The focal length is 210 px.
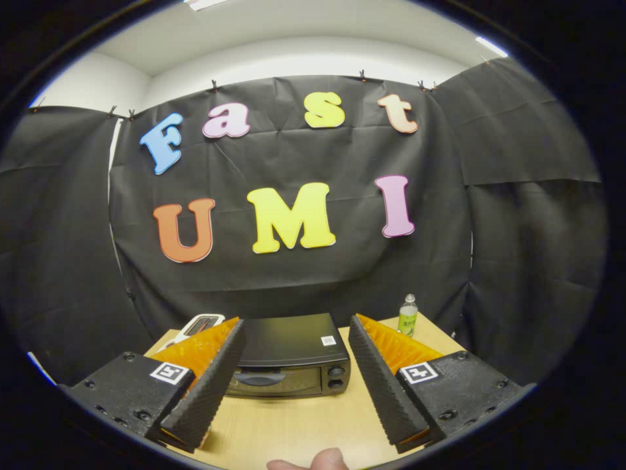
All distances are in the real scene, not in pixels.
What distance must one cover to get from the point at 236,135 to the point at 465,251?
1.347 meters

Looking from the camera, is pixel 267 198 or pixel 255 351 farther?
pixel 267 198

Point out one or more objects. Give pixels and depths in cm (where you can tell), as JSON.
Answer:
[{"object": "table", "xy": [293, 425]}, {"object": "toaster oven", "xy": [292, 355], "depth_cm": 39.2}]

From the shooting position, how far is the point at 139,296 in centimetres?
78.5

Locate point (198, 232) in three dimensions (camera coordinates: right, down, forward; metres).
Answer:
(-0.510, -0.017, 0.843)

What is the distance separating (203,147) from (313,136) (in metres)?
0.538

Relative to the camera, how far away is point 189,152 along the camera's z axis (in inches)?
32.66

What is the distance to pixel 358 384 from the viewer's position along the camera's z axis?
435mm

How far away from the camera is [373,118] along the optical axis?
0.880m

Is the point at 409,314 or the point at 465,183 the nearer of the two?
the point at 409,314

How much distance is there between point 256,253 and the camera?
870mm

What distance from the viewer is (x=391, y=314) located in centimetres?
91.4

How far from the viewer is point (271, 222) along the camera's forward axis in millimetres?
884

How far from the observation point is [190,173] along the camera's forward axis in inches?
32.95

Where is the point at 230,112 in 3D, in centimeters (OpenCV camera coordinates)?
(-40.4, -71.8, 82.8)

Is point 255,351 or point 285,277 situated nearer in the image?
point 255,351

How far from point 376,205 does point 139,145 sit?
4.433 feet

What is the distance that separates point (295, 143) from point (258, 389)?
1.036m
